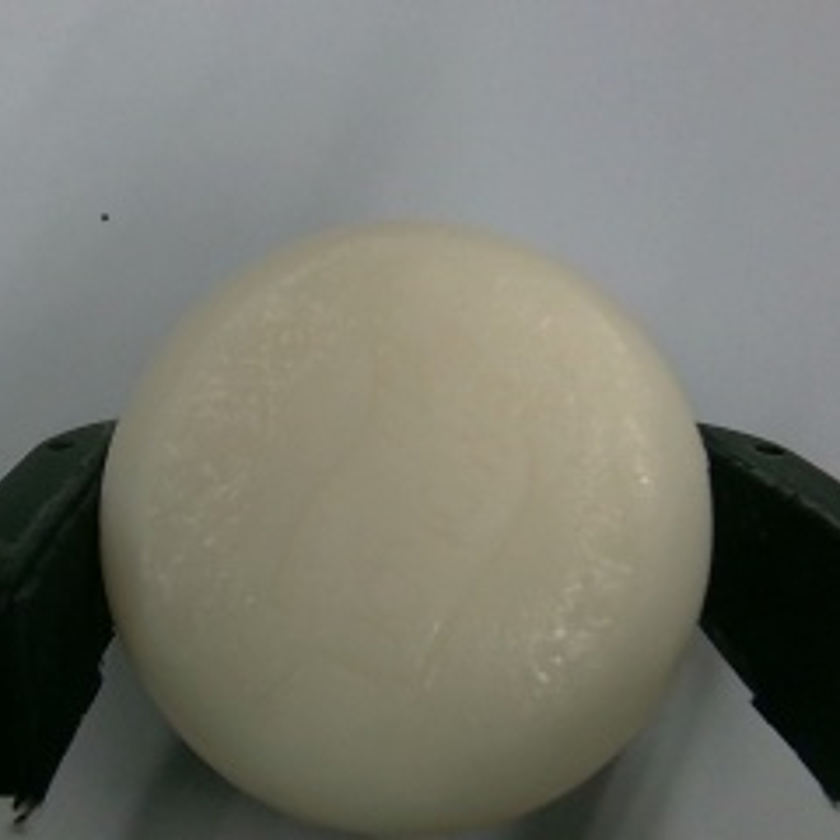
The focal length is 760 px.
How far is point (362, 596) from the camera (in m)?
0.066
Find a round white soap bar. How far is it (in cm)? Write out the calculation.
Position in the image: (404, 516)
Opposite edges: (103, 530), (708, 530)
Size in pixels = 708 - 103 = 605 px
Actual size ≈ 5.5 cm
Distance = focal length × actual size / size in pixels = 760 × 5.5 / 605 = 6.9 cm
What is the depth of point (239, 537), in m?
0.068
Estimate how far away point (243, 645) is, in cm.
6.6
